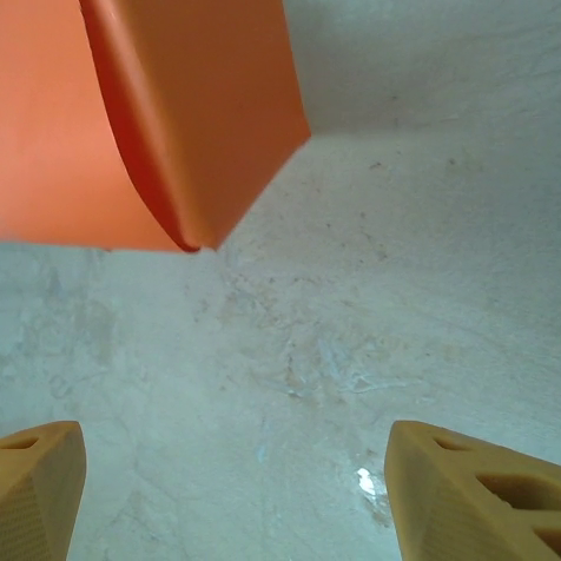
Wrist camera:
Operator: Across and up/down, how far is the orange paper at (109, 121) from where the TCP is pointing?
1: left: 2.8 centimeters and up: 5.7 centimeters
2: left: 2.8 centimeters and down: 5.7 centimeters
3: right: 2.8 centimeters and down: 5.7 centimeters
4: right: 2.8 centimeters and up: 5.7 centimeters
Robot: 1
Operator: Estimate how far from the lens the orange paper is.
1: 15.2 centimeters
2: 9.9 centimeters
3: 23.3 centimeters
Robot: 2
